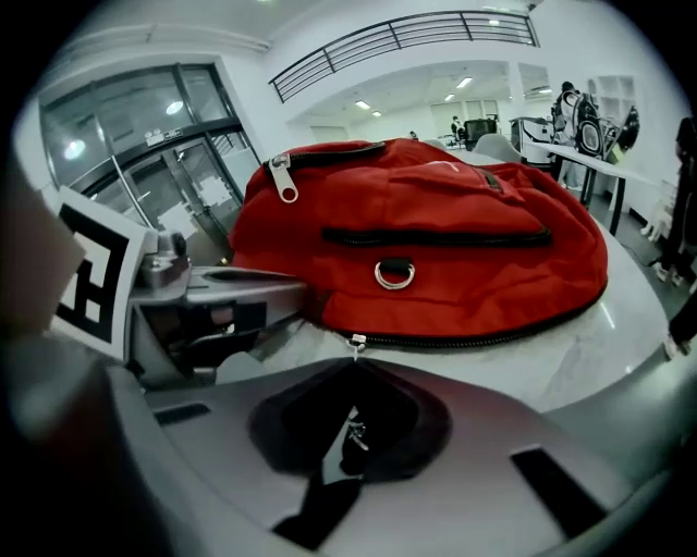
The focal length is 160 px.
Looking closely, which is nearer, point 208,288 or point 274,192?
point 208,288

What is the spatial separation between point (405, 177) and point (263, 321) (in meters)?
0.157

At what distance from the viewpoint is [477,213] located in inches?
4.16

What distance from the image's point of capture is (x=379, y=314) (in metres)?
0.120

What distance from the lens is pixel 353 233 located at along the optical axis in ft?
0.423

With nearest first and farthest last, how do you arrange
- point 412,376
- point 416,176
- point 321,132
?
1. point 412,376
2. point 416,176
3. point 321,132

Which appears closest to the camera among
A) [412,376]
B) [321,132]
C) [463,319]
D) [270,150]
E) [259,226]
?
[412,376]

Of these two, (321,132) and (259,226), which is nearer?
(259,226)

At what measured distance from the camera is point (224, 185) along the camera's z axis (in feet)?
7.656

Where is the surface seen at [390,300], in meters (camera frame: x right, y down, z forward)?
(0.028, 0.018, 0.124)

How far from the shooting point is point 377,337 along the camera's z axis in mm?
115

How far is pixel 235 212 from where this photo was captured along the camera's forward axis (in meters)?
2.605

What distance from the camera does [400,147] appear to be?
0.204 metres

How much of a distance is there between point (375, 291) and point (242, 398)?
11.1 cm

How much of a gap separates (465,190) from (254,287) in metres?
0.179

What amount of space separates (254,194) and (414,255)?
155 mm

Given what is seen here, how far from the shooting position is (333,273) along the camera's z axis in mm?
141

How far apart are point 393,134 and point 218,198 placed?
16.078 feet

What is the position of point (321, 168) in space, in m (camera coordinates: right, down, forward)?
(-0.027, -0.092, 0.121)

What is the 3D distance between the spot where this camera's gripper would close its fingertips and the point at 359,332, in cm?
2.1

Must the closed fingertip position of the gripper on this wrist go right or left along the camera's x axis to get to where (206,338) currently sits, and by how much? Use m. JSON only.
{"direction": "left", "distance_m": 0.090}

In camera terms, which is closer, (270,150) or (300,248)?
(300,248)

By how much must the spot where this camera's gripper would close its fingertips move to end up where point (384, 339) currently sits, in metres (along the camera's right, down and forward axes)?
(0.029, -0.008, 0.006)

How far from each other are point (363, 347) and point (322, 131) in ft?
19.064

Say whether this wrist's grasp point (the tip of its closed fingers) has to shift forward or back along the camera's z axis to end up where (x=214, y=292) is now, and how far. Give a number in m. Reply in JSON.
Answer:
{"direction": "back", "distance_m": 0.022}

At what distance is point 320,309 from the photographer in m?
0.138

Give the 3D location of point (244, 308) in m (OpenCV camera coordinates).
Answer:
(-0.072, 0.020, 0.095)
